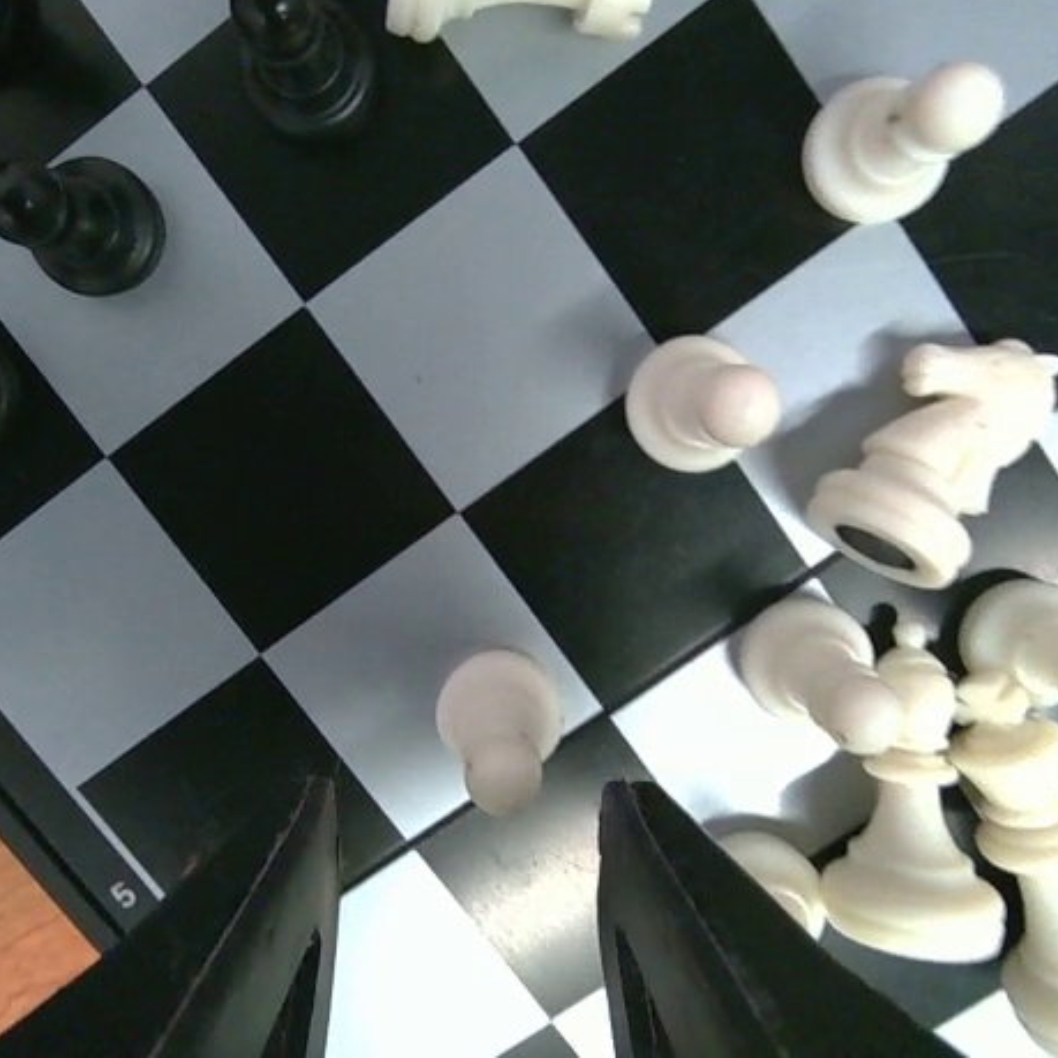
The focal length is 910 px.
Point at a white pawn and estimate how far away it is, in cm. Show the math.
Location: (879, 146)
Endpoints: (823, 205), (966, 62)
Size in the image = sqrt((966 - 823)**2 + (205 - 62)**2) = 202 px
Real size ~ 2.2 cm
Distance from the camera = focal length * real size / size in the image = 910 * 2.2 / 202 = 9.9 cm
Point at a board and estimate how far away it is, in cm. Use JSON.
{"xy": [326, 464], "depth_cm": 11.2}
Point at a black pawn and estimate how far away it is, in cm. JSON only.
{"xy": [91, 222], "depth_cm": 9.6}
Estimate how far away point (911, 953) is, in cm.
10.2
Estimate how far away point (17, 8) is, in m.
0.104
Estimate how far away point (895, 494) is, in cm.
9.6
